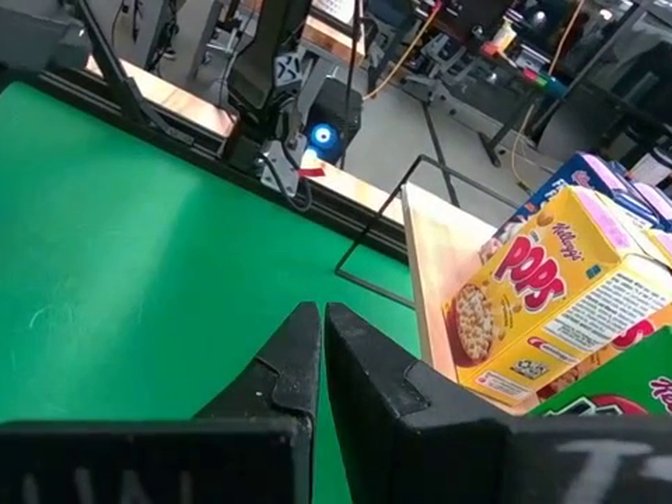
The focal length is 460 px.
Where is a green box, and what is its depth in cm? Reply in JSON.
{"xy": [671, 377], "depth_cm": 17.2}
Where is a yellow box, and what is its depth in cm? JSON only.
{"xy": [577, 279], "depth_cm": 23.2}
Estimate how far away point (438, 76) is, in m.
4.178
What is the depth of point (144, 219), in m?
0.486
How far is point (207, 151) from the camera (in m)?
0.603
